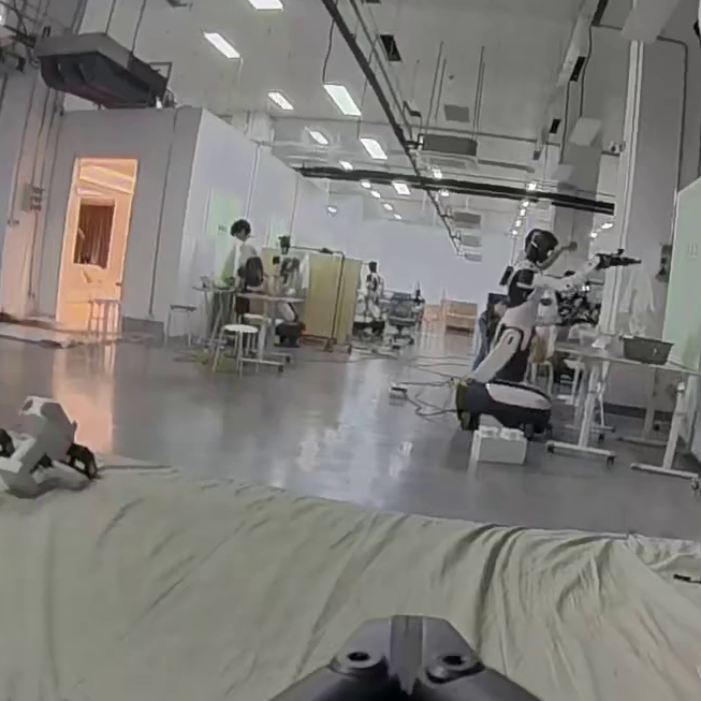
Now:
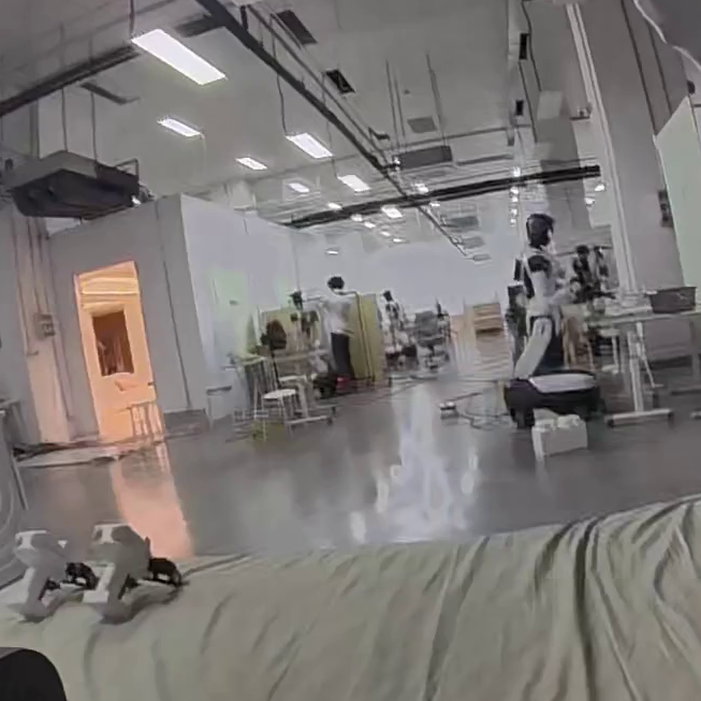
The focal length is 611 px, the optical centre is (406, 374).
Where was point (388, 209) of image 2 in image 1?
[398, 184]
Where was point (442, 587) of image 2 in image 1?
[350, 549]
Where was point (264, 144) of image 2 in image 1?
[299, 85]
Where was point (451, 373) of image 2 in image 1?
[411, 357]
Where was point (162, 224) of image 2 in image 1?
[176, 133]
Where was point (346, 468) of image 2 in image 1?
[283, 417]
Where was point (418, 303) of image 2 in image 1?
[399, 282]
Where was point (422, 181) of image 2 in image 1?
[439, 167]
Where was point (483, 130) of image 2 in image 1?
[513, 136]
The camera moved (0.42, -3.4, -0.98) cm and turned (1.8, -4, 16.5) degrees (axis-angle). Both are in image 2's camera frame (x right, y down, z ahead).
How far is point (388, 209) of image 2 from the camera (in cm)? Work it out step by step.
Match in image 1: (398, 184)
Lens distortion: small
Without the rotation = (398, 184) rotated by (-1.8, 4, -16.5) degrees = (390, 209)
Parallax in x = 390 - 388 = 2 px, too small to triangulate
Estimated depth ≈ 764.1 cm
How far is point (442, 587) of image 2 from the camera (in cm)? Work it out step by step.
Match in image 1: (350, 549)
Lens distortion: too large to triangulate
Estimated depth ≈ 103.8 cm
